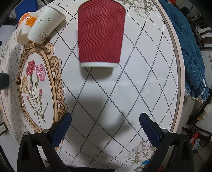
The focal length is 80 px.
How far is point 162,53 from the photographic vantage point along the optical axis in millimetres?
141

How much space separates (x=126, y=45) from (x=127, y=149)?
263mm

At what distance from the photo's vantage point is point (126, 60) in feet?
0.474

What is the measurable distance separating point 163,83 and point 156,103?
0.159ft

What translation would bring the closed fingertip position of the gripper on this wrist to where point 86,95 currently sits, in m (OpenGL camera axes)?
(-0.037, 0.025, -0.025)

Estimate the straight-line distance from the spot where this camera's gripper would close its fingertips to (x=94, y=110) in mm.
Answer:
39

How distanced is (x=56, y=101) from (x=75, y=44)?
126 mm

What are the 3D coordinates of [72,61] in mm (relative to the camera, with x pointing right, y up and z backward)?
(-63, 56, -143)

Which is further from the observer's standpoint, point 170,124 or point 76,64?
point 170,124

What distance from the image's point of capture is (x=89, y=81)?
0.492 ft

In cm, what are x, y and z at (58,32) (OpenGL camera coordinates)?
(-10.5, 13.1, -12.9)

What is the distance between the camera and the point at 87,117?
0.534 ft

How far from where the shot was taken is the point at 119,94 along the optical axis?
15.5cm

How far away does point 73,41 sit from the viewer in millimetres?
136

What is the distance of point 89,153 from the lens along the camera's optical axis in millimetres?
182

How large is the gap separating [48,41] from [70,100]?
14.9cm

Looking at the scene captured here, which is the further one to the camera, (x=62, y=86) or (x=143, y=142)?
(x=143, y=142)

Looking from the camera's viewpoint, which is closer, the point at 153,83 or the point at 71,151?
the point at 153,83

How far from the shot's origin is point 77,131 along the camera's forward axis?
0.554 ft

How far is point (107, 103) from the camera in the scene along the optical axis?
0.158 meters

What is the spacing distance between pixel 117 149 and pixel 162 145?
0.184m

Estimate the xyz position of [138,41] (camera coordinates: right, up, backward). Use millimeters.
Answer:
(70, 101, -137)

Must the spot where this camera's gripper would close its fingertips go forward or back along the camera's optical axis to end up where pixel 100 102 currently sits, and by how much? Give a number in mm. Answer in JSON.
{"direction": "forward", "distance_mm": 28}

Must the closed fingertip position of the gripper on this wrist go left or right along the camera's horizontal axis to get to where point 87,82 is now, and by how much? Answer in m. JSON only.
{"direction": "left", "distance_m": 0.034}

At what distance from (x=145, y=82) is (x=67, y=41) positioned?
7.16 inches
